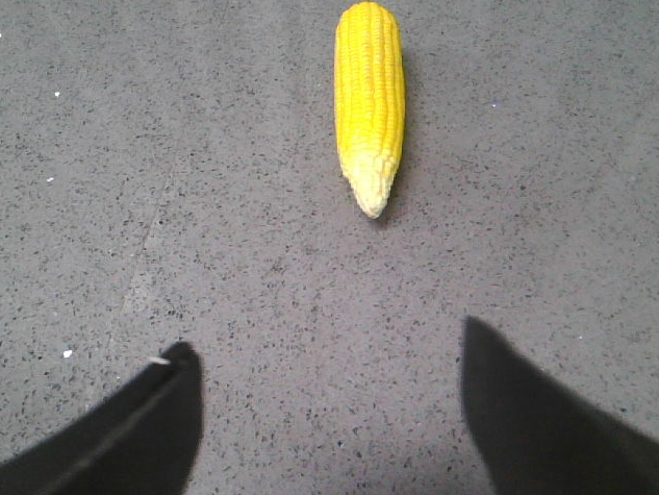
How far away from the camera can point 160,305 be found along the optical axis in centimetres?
29.1

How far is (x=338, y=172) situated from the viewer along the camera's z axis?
1.140 feet

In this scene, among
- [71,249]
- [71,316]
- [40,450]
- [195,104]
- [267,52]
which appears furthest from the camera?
[267,52]

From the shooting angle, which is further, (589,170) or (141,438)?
(589,170)

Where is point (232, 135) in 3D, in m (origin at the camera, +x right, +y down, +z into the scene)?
(-0.070, -0.080, 0.368)

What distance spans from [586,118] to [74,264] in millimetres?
359

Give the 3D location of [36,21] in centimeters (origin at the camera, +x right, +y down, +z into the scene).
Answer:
(-26.1, -20.2, 45.4)

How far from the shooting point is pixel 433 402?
258 mm

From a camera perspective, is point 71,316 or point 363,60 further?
point 363,60

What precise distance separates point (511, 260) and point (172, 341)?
0.652 ft

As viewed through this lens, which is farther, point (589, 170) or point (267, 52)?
point (267, 52)

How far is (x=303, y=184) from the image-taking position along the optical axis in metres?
0.34

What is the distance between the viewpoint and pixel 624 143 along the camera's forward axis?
35.7 cm

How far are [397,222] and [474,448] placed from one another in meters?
0.14

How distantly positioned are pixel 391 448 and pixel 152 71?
336 millimetres

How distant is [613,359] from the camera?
269mm

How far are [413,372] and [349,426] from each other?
1.70 inches

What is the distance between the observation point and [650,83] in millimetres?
392

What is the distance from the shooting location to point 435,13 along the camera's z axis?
452 millimetres

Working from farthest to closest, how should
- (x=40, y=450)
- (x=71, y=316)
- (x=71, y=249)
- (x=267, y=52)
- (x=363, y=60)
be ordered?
(x=267, y=52)
(x=363, y=60)
(x=71, y=249)
(x=71, y=316)
(x=40, y=450)

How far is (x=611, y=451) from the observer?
0.230 feet

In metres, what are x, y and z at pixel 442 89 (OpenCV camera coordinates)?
(0.087, -0.122, 0.394)

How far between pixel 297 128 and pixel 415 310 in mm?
165
